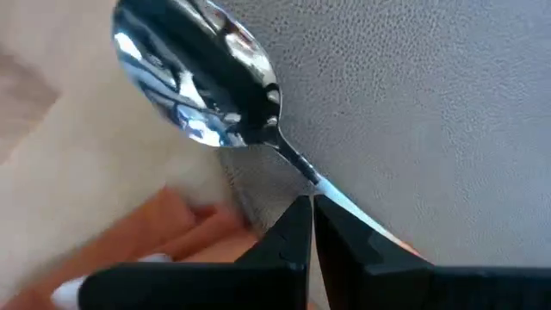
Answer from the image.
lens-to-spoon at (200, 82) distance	8 centimetres
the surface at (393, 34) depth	9 centimetres
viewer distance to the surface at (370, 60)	10 centimetres
